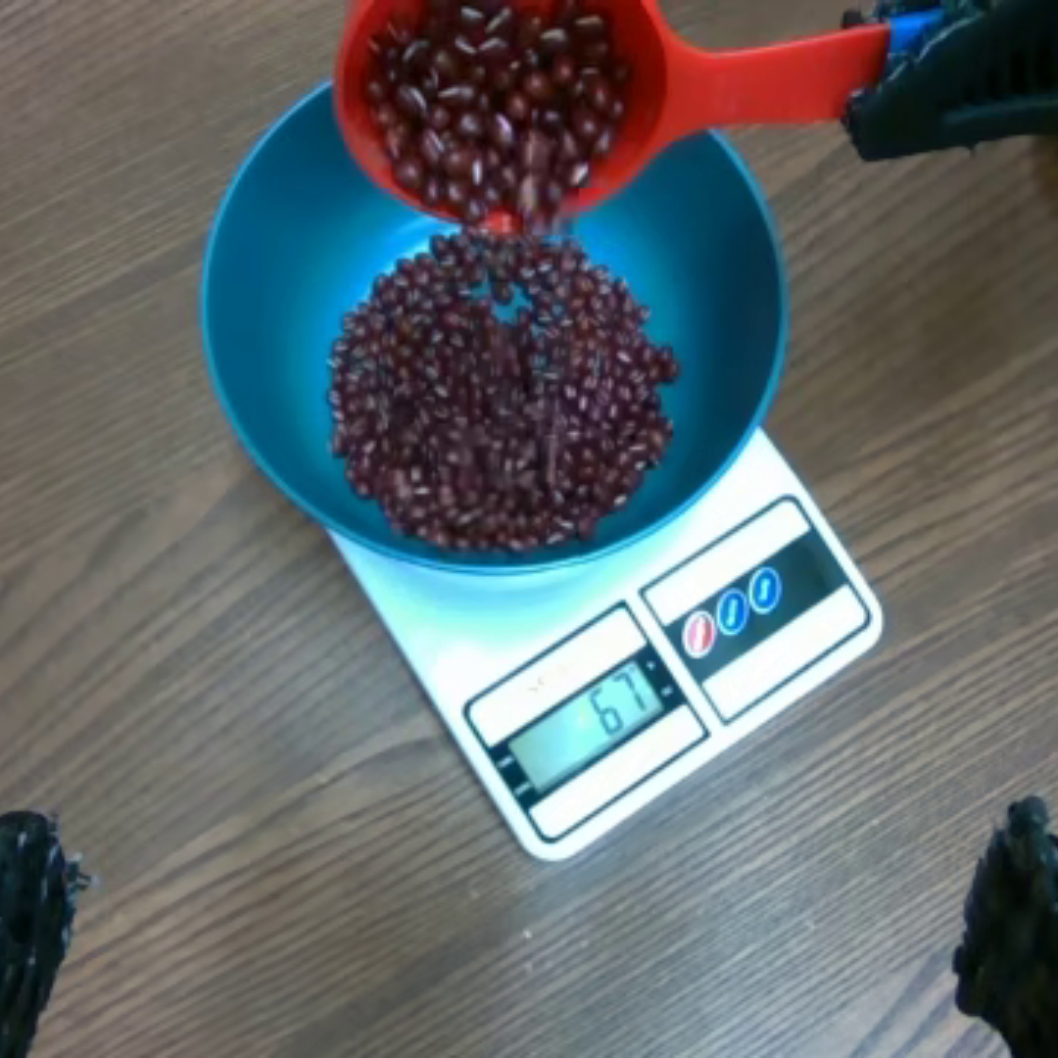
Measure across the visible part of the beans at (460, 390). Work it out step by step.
Real span ≈ 11.1 cm
Opposite edges: (334, 382), (662, 404)
Apparent span = √((662 - 334)² + (404 - 382)²) = 329 px
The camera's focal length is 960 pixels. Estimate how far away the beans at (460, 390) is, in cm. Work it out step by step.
Distance from the camera = focal length · real span / apparent span = 960 · 11.1 / 329 = 32.4 cm
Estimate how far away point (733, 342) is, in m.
0.300
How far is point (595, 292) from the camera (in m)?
0.334
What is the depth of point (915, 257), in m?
0.398
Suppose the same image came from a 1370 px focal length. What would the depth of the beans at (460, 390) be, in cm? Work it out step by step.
Distance from the camera = focal length · real span / apparent span = 1370 · 11.1 / 329 = 46.2 cm
